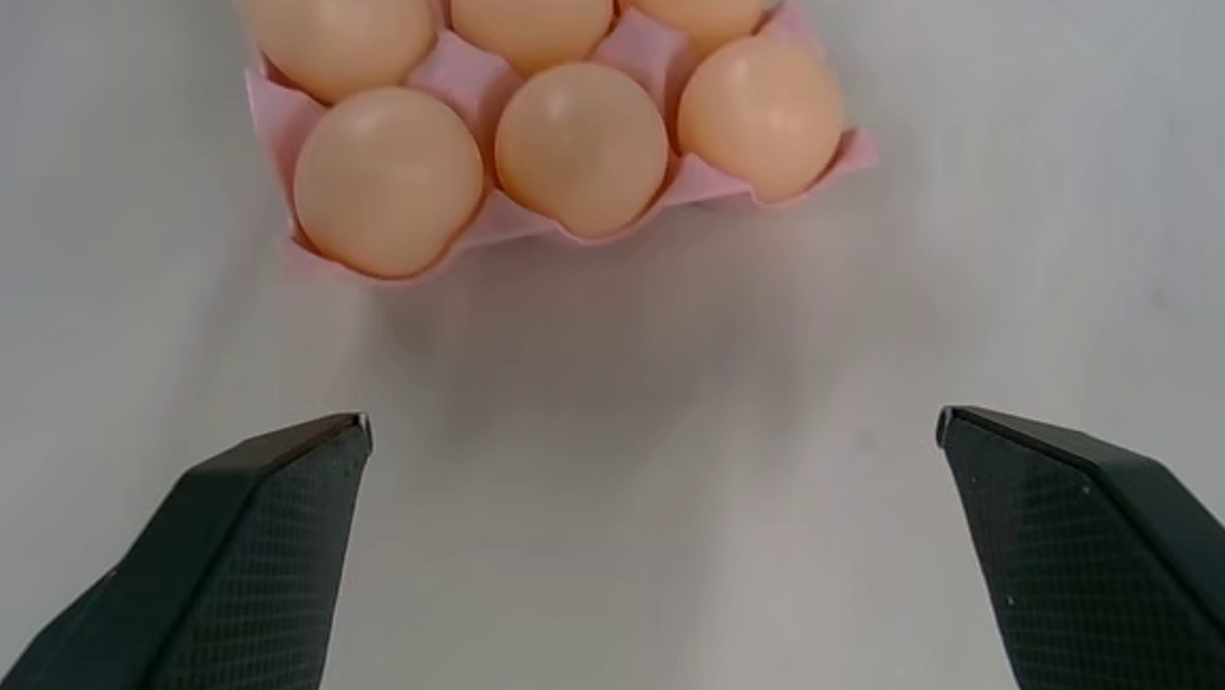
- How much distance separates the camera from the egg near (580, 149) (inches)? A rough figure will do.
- Maybe 7 in.
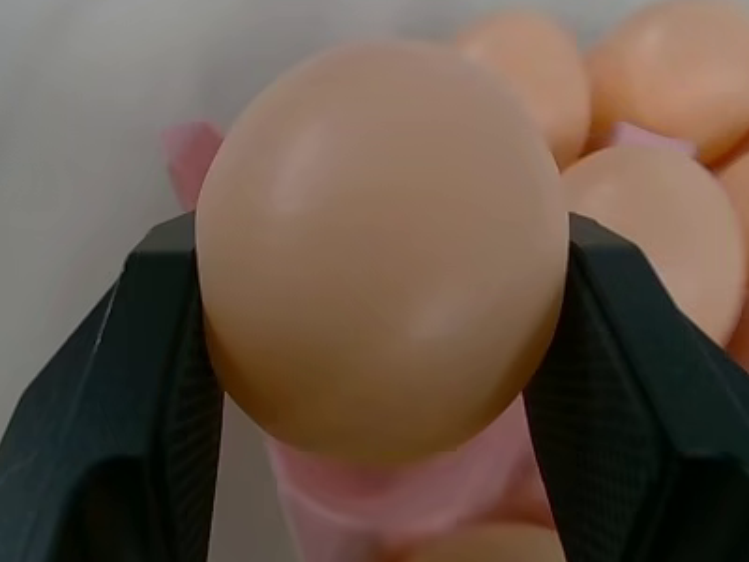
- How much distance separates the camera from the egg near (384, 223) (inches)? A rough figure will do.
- Maybe 3 in.
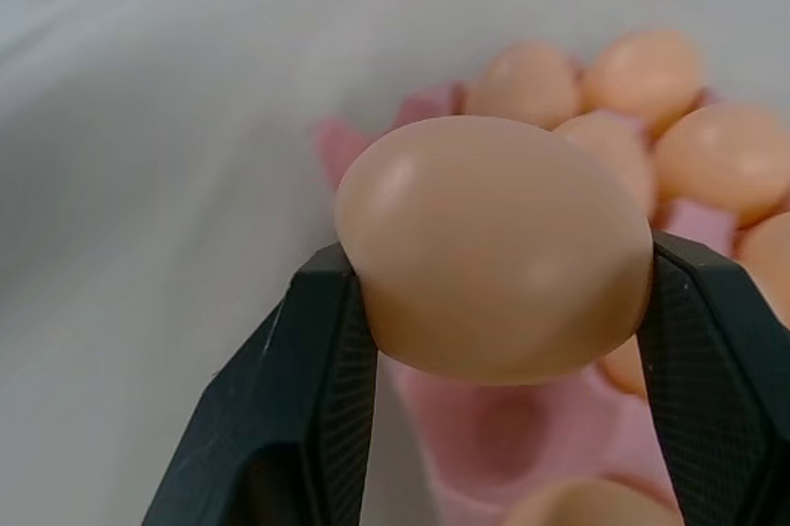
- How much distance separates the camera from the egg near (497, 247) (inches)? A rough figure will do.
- Maybe 3 in.
